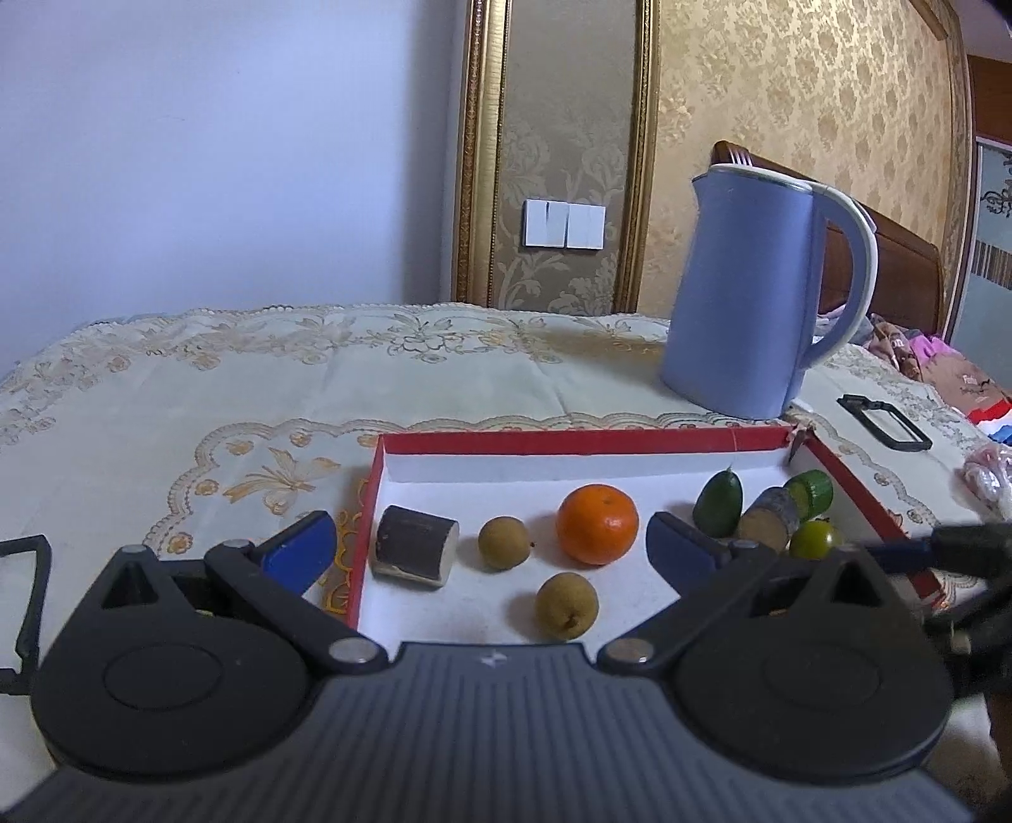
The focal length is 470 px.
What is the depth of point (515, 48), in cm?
68.3
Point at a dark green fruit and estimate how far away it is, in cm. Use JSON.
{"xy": [718, 507], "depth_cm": 25.1}
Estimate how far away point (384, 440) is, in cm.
28.1
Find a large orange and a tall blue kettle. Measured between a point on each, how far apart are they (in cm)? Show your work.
Large orange: at (599, 518), depth: about 22.6 cm
Tall blue kettle: at (739, 349), depth: about 38.4 cm
Gap across the image: about 20.0 cm
Depth gap = 38.4 - 22.6 = 15.8 cm
Straight-line distance = sqrt(gap across the image^2 + depth gap^2) = sqrt(20.0^2 + 15.8^2) = 25.5 cm
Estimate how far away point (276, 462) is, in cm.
29.7
